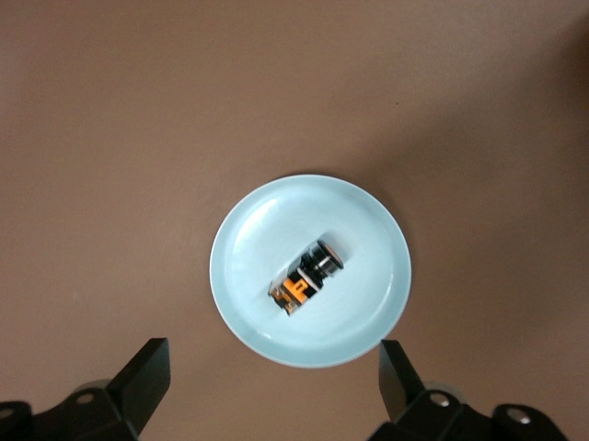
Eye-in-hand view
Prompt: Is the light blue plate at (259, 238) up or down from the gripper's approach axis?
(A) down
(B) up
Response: (B)

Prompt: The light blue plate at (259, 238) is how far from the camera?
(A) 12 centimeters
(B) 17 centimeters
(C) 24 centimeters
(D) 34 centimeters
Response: (D)

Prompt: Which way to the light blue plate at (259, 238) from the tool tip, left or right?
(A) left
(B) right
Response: (A)

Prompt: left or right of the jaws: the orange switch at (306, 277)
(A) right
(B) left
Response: (A)

